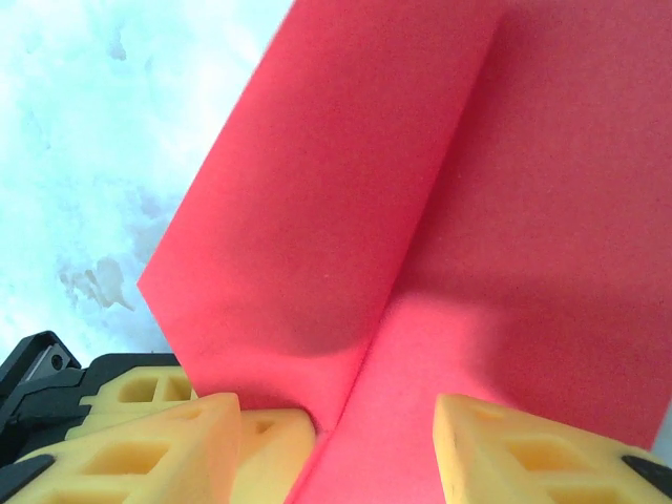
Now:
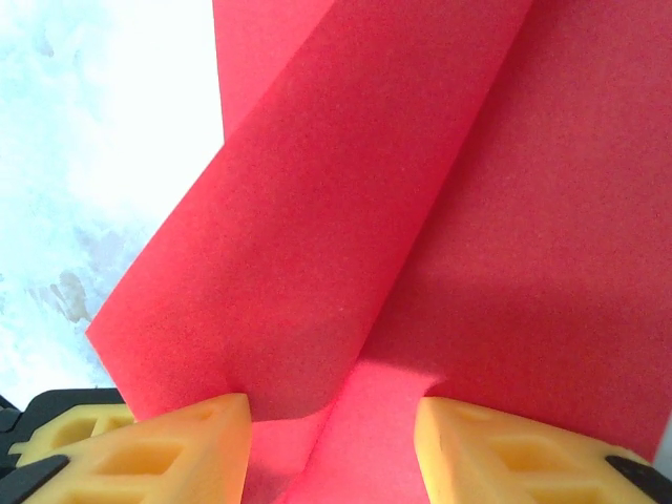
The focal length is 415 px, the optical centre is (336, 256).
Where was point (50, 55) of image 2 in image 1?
[122, 58]
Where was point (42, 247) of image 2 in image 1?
[82, 233]
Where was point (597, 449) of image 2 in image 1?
on the gripper
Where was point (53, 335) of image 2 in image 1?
[80, 319]
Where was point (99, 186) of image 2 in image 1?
[154, 177]
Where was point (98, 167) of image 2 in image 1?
[156, 160]
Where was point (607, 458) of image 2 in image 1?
on the gripper
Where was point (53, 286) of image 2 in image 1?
[88, 271]
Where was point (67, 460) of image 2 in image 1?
on the gripper
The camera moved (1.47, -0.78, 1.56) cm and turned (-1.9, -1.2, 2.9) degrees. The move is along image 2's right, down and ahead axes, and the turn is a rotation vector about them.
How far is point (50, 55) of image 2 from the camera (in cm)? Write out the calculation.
In image 1: (122, 58)
Lens distortion: small
Corrected for the turn = (122, 58) rotated by (1.9, 1.2, -2.9) degrees = (119, 54)
Disparity in x = 119 − 50 = 69 px
Pixels from centre = 119 − 336 = -217 px
Depth = (focal length × move right − pixels from centre × move ahead) ÷ disparity = (415 × 1.47 − (-217) × 1.56) ÷ 69 = (610.05 − (-338.52)) ÷ 69 = 948.57 ÷ 69 = 13.7 cm
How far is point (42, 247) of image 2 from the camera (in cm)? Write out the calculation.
In image 1: (82, 233)
Lens distortion: small
Corrected for the turn = (82, 233) rotated by (1.9, 1.2, -2.9) degrees = (92, 232)
Disparity in x = 92 − 42 = 50 px
Pixels from centre = 92 − 336 = -244 px
Depth = (focal length × move right − pixels from centre × move ahead) ÷ disparity = (415 × 1.47 − (-244) × 1.56) ÷ 50 = (610.05 − (-380.64)) ÷ 50 = 990.69 ÷ 50 = 19.8 cm
